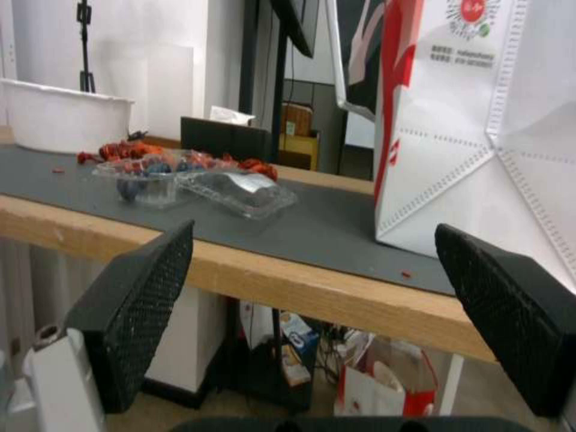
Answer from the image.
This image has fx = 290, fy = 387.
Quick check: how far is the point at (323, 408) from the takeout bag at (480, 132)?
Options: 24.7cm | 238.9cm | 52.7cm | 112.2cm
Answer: 112.2cm
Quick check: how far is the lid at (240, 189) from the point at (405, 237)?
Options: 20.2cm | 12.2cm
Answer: 20.2cm
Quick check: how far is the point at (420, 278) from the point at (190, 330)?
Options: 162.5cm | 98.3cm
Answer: 98.3cm
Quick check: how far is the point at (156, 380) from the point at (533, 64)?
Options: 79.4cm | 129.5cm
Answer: 129.5cm
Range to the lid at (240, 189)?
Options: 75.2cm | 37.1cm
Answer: 37.1cm
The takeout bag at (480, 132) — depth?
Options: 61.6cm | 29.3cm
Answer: 29.3cm
